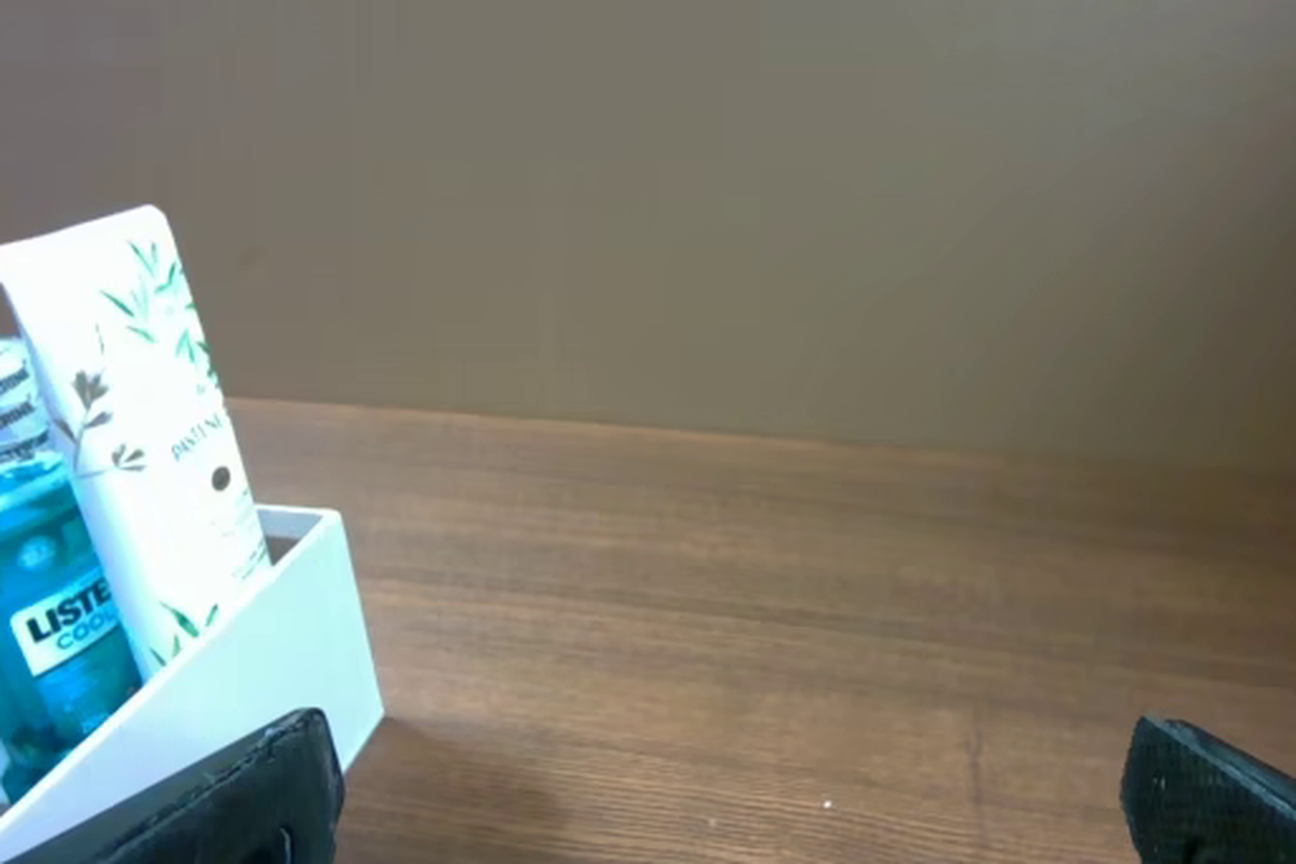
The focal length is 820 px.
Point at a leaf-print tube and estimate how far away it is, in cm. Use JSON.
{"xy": [94, 279], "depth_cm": 23.4}
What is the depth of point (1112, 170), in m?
0.530
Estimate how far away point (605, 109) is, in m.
0.546
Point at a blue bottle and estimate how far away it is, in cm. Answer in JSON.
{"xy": [39, 635], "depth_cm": 26.2}
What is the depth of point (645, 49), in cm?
52.7
